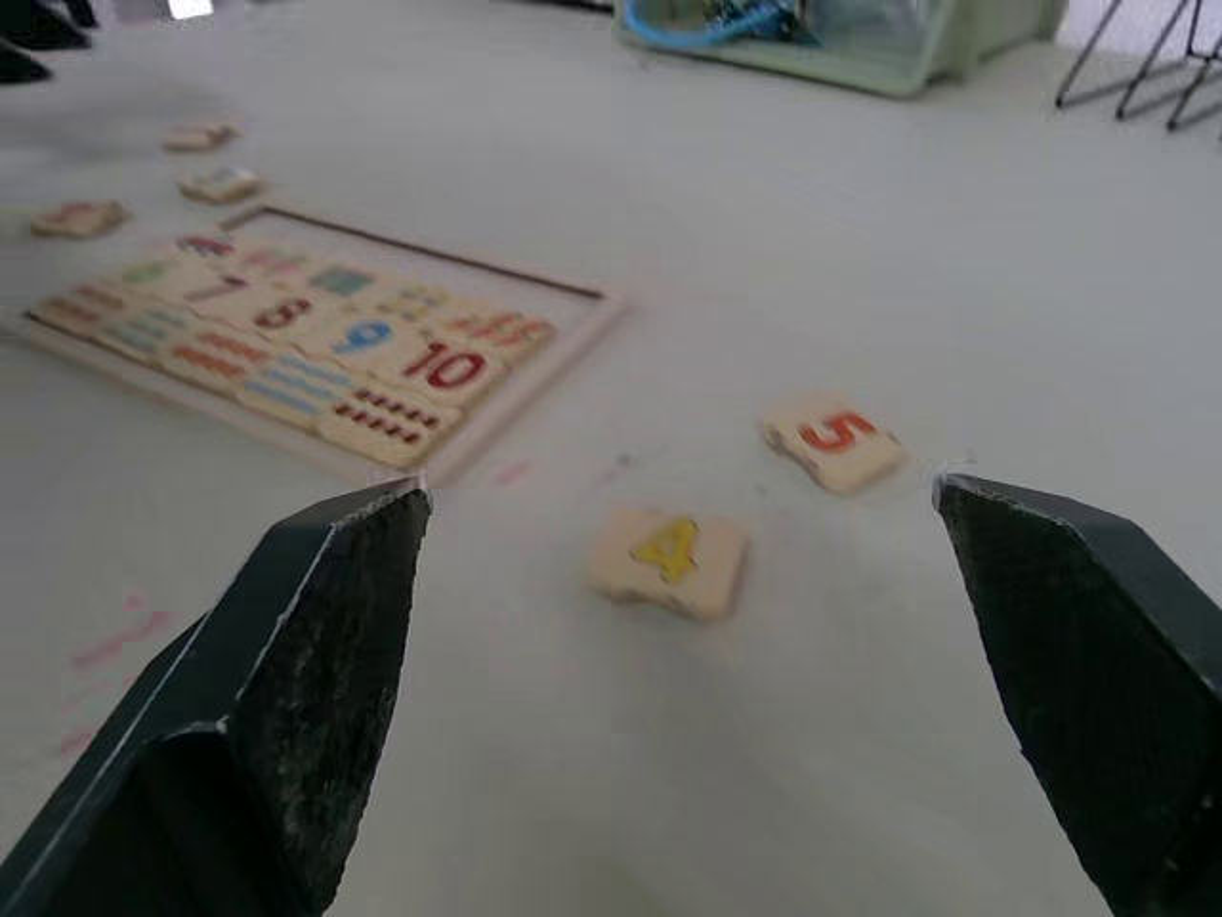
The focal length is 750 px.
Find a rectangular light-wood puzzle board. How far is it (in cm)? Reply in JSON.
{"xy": [375, 354], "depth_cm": 24.7}
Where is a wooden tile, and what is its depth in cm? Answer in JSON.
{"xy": [676, 562], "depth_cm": 17.7}
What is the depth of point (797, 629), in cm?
16.7
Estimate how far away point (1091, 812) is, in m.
0.07
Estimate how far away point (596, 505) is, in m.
0.20
